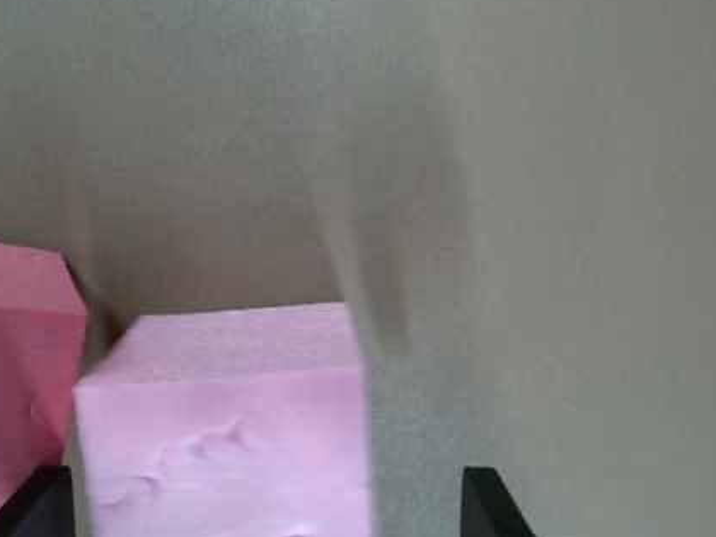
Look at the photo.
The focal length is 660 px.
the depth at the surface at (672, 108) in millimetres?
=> 193 mm
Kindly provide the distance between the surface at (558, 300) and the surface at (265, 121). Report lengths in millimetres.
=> 100 mm
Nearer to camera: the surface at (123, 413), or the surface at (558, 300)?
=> the surface at (123, 413)
